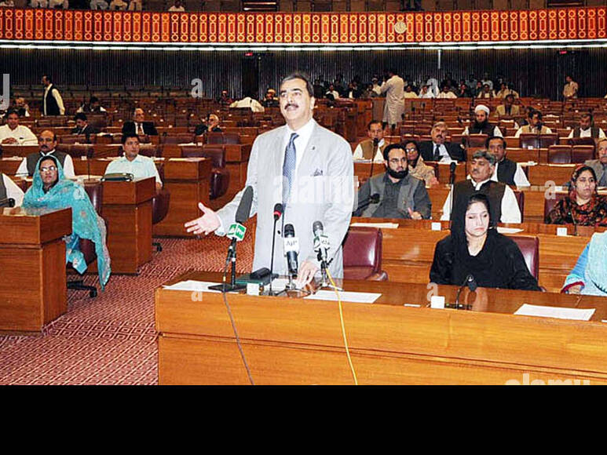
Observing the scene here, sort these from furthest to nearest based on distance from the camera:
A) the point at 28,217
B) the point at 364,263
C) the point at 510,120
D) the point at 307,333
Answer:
the point at 510,120 → the point at 28,217 → the point at 364,263 → the point at 307,333

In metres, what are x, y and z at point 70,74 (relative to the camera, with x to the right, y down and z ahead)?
(-5.96, -3.93, 25.15)

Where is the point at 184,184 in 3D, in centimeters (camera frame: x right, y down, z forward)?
(-115, -41, 947)

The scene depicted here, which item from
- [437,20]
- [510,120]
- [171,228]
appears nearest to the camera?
[171,228]

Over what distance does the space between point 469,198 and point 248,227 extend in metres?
4.39

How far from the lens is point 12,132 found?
41.0ft

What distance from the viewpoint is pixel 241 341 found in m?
3.54

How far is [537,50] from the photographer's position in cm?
2616

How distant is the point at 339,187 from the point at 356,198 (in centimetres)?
331

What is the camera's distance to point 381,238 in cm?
509

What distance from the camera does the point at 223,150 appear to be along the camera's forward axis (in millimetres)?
10949

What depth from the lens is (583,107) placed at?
65.7 ft

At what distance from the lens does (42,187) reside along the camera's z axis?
6981mm

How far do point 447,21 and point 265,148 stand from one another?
20.4 meters

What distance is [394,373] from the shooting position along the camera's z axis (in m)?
3.37

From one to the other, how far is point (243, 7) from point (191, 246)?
17.4m

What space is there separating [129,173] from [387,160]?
2.44 metres

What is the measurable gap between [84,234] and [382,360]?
3971 mm

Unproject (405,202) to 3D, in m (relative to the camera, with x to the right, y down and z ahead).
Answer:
(0.71, -0.18, 6.79)

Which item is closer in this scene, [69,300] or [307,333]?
[307,333]

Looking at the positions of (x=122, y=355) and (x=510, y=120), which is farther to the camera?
(x=510, y=120)

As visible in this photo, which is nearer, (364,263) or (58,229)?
(364,263)

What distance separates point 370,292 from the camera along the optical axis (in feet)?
12.1
